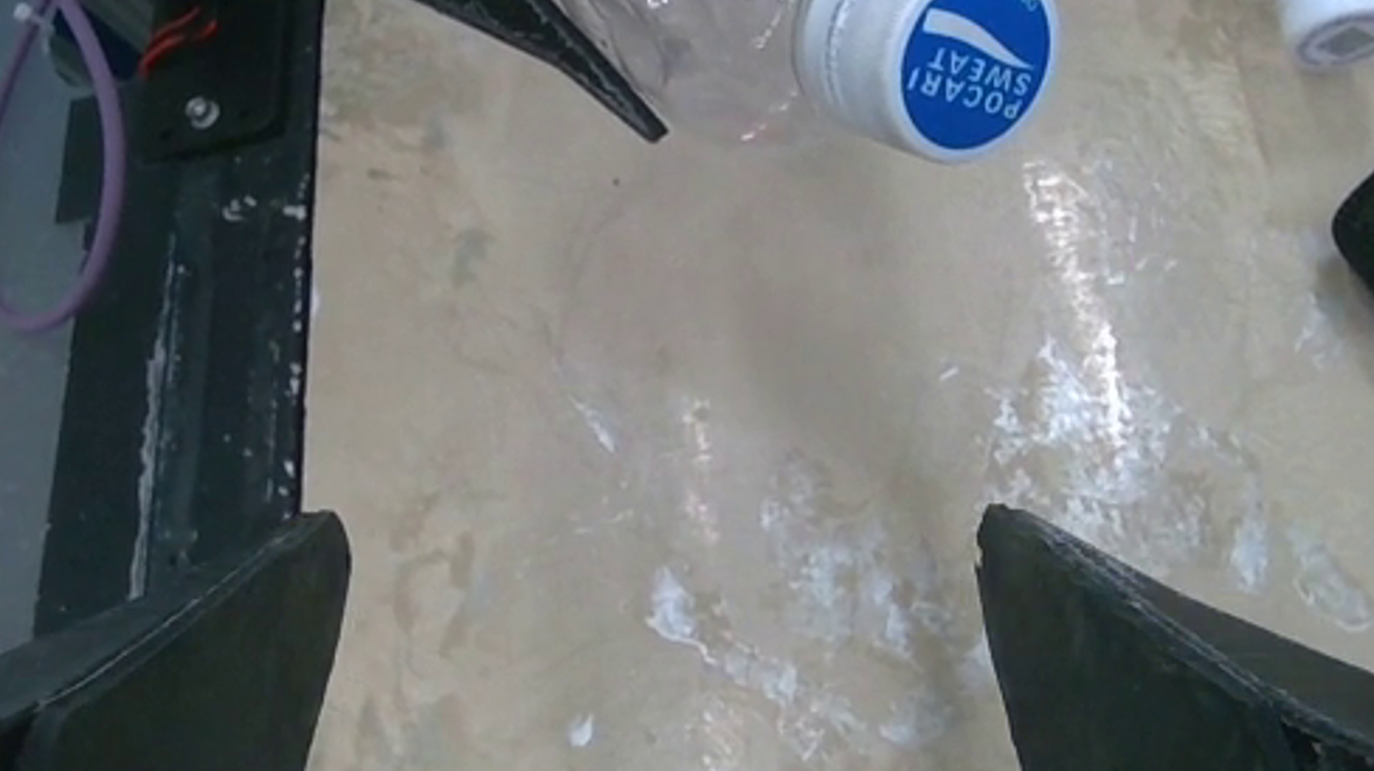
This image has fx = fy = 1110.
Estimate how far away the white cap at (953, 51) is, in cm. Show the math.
Physical span ≈ 3.6 cm
Endpoints: (809, 3), (1046, 82)
Span in pixels = sqrt((1046 - 809)^2 + (82 - 3)^2) = 250 px
Distance from the camera = focal length * physical span / span in pixels = 1110 * 3.6 / 250 = 16.0 cm
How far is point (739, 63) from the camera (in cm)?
18.2
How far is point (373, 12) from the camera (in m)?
0.478
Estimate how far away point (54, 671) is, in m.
0.090
